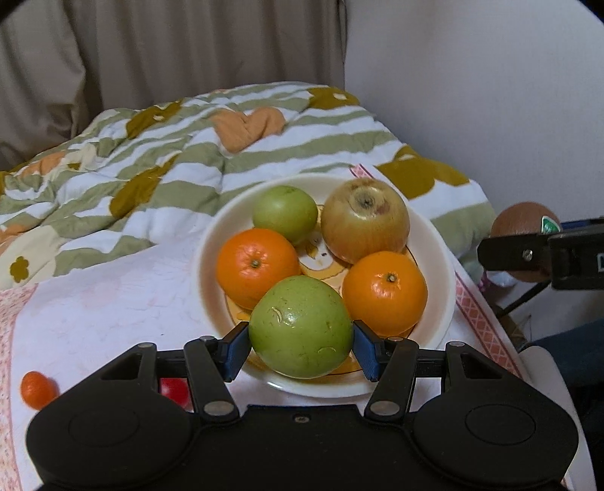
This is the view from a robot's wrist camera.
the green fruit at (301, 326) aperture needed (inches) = 1.9
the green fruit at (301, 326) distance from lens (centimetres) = 12.2
